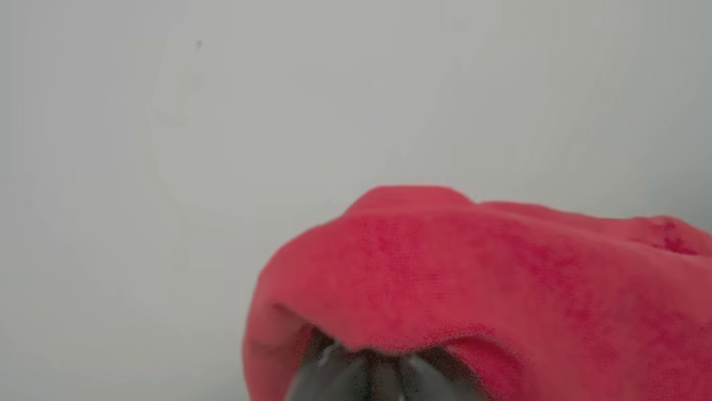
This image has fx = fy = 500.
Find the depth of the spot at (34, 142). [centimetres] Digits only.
43.5

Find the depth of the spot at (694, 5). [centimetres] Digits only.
42.5

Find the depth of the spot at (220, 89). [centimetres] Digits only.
42.4

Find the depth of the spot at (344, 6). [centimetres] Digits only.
39.6

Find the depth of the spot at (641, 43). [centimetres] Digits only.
44.0

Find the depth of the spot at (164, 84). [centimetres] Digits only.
41.7

